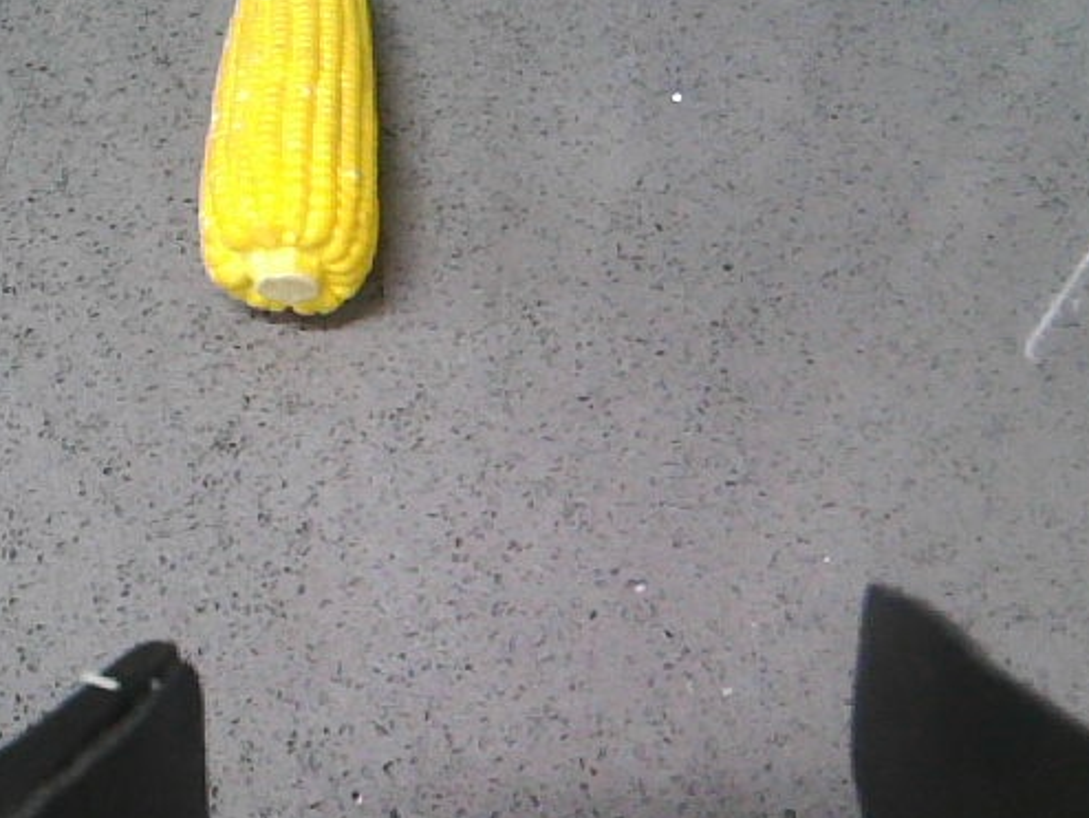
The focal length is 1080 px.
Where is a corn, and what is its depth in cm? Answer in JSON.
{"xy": [292, 115], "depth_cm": 31.7}
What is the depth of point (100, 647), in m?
0.272
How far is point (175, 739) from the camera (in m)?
0.106
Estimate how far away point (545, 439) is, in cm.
31.5
